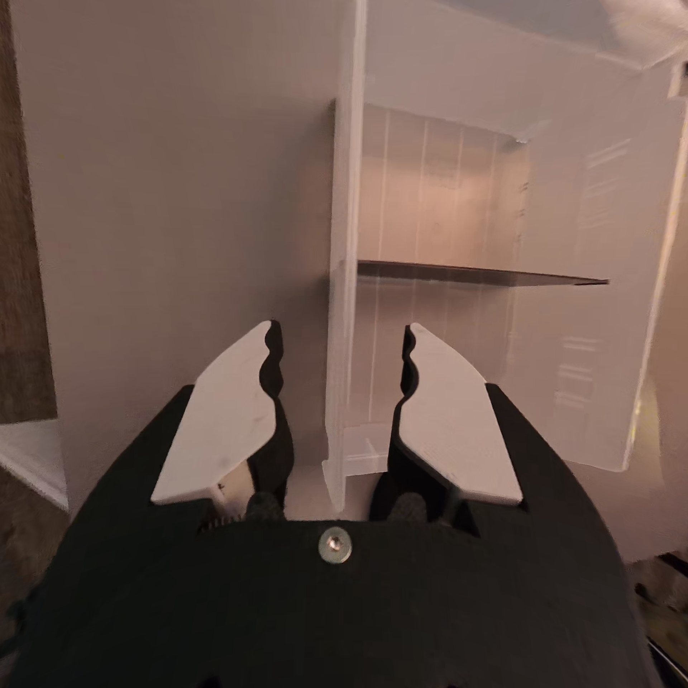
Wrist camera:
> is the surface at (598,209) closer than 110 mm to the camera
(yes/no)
No.
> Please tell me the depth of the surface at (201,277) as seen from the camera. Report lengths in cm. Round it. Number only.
21
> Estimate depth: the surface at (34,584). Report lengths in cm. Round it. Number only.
91
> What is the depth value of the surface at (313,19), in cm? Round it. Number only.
21
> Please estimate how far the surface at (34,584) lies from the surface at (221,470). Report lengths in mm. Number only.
1458
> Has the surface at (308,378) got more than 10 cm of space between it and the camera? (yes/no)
Yes.
